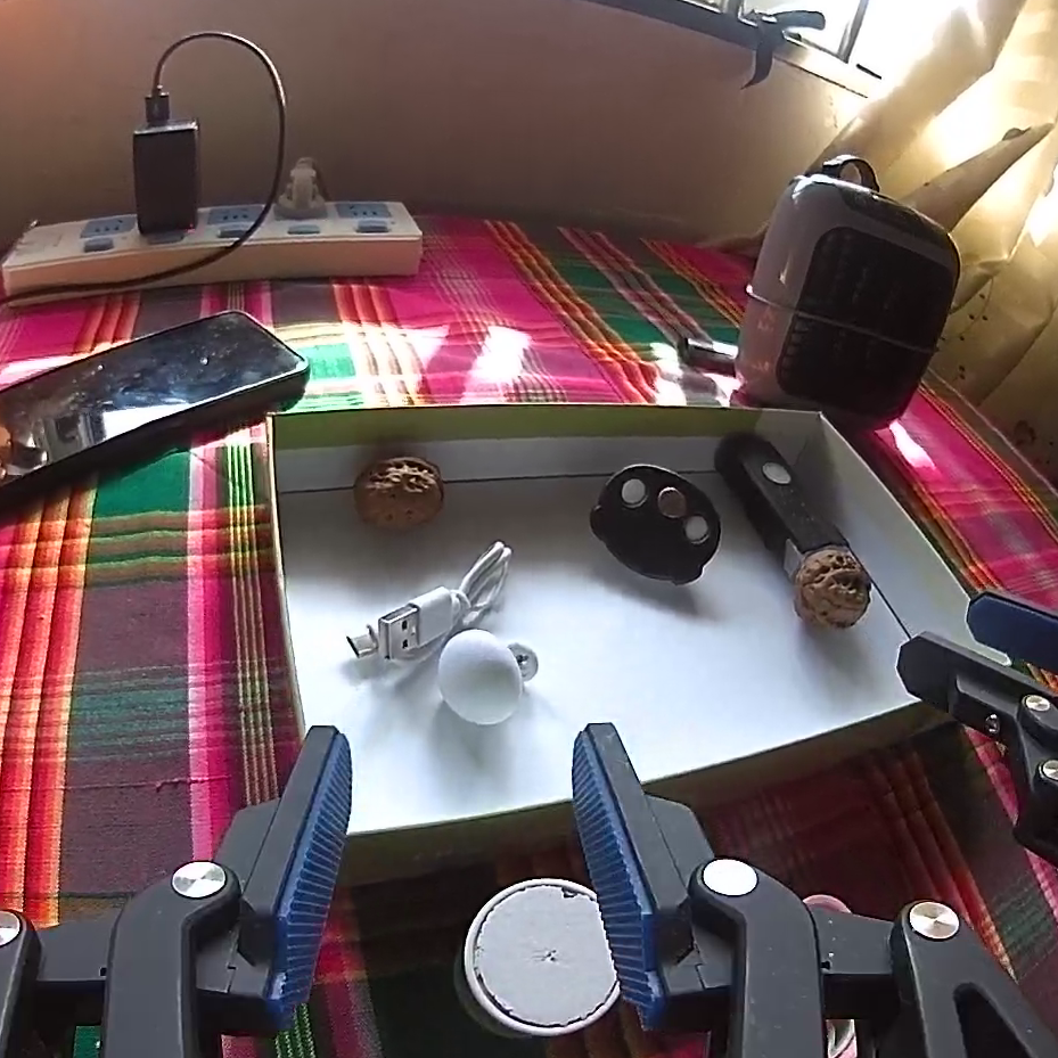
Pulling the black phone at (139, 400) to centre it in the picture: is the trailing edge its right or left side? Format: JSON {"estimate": "left"}
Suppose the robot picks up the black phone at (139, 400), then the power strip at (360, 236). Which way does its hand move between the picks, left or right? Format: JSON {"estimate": "right"}
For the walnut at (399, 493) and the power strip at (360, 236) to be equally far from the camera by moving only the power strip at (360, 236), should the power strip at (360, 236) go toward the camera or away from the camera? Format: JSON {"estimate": "toward the camera"}
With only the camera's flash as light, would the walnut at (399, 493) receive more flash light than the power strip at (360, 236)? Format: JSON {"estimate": "yes"}
